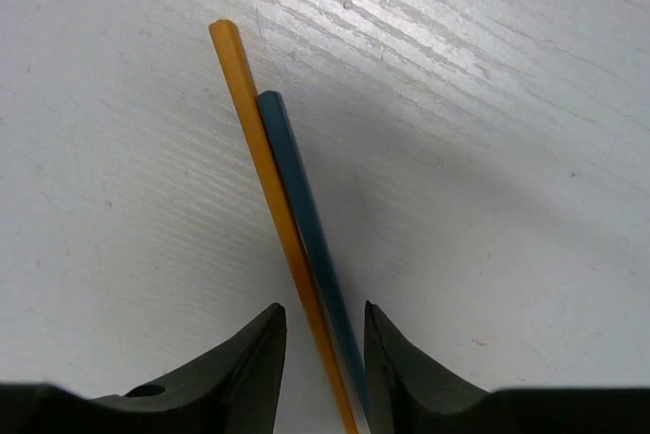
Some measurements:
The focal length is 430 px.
Question: How far would the fingers have to move in a straight line to touch the blue chopstick at x=278, y=127?
a. 6.3 centimeters
b. 10.0 centimeters
c. 2.5 centimeters
d. 4.0 centimeters
Answer: a

Question: lateral delta fingertips to the orange chopstick at x=224, y=32
a. left: 2.8 centimeters
b. right: 2.8 centimeters
Answer: a

Question: How far past the fingertips, in the pointing direction, is the orange chopstick at x=224, y=32?
a. 3.0 centimeters
b. 4.7 centimeters
Answer: b

